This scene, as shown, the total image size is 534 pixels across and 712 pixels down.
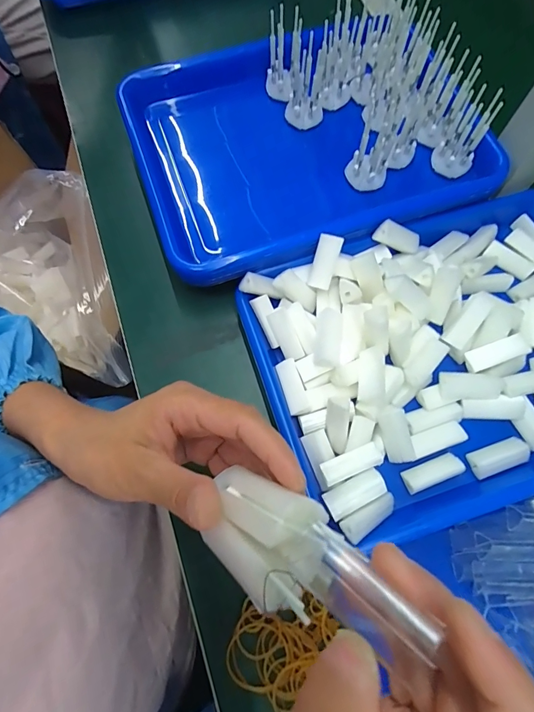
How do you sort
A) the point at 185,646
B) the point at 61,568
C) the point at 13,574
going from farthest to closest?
the point at 185,646, the point at 61,568, the point at 13,574

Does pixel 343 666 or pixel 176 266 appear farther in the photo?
pixel 176 266

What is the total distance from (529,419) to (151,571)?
0.336 metres

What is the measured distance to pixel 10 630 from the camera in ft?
0.606

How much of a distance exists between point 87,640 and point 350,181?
1.342 feet

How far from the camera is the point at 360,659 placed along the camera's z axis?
11.5 cm

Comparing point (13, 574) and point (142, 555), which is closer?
point (13, 574)

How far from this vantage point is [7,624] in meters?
0.185

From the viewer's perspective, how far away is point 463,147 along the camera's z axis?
0.358 meters

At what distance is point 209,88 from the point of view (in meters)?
0.417

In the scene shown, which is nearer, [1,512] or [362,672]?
[362,672]

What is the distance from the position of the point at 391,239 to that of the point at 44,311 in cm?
51.5

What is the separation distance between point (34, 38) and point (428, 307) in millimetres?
984

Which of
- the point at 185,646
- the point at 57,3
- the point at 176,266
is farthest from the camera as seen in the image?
the point at 57,3

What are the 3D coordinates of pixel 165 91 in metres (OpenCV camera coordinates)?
(-0.109, -0.283, 0.406)

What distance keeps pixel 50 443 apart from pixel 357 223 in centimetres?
29.2

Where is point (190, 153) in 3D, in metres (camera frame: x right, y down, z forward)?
(-0.080, -0.211, 0.396)

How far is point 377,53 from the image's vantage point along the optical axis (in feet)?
1.304

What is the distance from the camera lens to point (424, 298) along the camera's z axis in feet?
1.016

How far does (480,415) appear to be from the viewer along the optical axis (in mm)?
318

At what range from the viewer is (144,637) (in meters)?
0.287

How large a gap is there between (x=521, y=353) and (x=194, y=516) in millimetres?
287

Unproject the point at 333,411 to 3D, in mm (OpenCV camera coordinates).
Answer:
(52, 43, 298)
